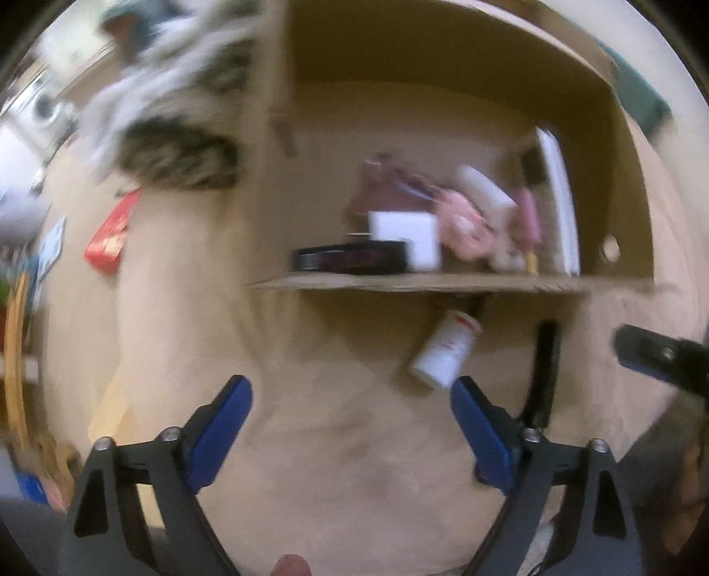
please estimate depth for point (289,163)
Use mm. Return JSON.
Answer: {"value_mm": 184}
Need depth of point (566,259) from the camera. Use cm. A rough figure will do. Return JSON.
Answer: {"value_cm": 16}
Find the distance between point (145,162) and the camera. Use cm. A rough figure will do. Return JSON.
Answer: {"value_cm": 17}
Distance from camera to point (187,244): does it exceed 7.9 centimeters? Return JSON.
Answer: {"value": true}
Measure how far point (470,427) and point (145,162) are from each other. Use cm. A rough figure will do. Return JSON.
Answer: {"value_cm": 30}
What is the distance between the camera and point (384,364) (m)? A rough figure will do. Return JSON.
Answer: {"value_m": 0.17}
